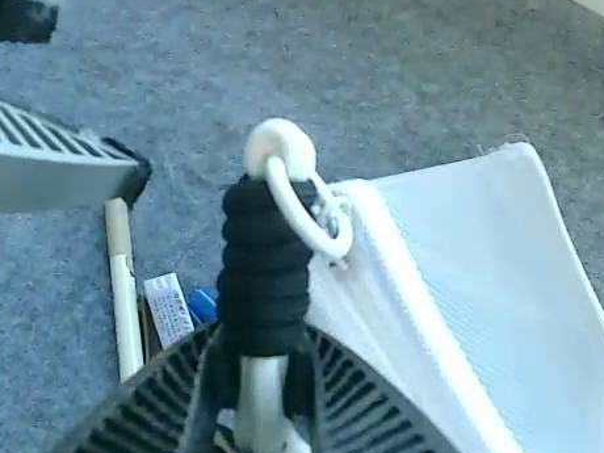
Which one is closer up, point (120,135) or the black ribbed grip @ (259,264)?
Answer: The black ribbed grip @ (259,264).
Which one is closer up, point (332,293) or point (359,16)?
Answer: Point (332,293).
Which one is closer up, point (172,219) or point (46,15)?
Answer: Point (46,15).
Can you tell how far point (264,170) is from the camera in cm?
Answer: 11.5 cm.
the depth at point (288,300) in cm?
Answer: 11.5 cm.
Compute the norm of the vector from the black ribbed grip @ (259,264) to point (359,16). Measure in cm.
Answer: 35.4 cm.
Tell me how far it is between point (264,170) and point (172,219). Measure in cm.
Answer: 20.6 cm.
